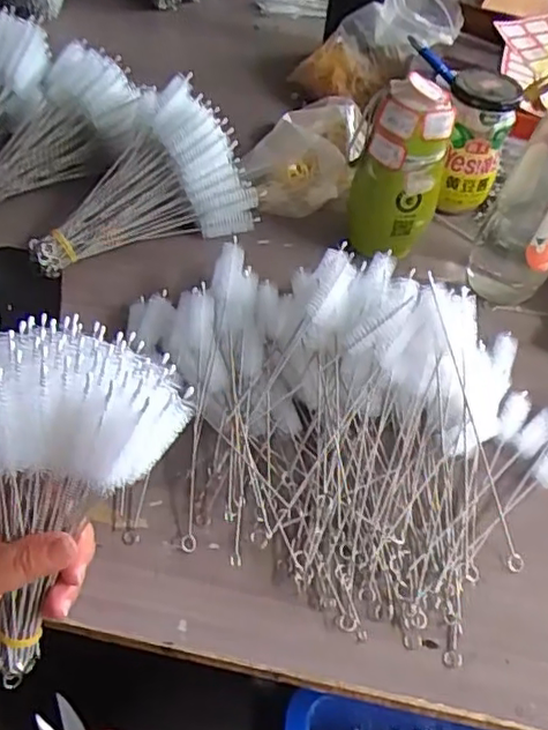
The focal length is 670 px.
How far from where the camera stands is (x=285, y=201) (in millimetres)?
670

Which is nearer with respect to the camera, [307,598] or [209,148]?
[307,598]

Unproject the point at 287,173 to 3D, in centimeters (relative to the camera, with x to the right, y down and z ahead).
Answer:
(1.4, -18.8, 66.4)

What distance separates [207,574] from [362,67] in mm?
599

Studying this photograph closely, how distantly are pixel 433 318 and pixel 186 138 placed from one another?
269 mm

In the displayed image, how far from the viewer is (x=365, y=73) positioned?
2.519 ft

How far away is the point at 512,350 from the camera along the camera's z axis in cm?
56.1

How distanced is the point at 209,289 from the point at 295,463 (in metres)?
0.157

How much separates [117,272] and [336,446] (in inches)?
10.36

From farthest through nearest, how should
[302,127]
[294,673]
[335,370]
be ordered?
1. [302,127]
2. [335,370]
3. [294,673]

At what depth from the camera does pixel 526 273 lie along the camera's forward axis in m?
0.637

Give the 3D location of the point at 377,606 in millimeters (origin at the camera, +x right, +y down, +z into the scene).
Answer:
(65, 150, 415)

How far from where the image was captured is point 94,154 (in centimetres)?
62.3

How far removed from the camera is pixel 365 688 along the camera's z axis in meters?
0.385

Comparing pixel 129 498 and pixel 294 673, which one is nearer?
pixel 294 673

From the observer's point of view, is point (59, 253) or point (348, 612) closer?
point (348, 612)

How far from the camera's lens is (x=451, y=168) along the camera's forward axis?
2.133 ft

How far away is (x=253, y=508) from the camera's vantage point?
1.424ft

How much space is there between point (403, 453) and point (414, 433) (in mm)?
19

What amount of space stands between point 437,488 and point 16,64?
493mm

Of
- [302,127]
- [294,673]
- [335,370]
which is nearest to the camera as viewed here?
[294,673]

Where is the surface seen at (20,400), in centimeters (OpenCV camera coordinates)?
(-11.2, 1.6, 29.2)

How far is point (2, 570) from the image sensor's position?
1.080 ft
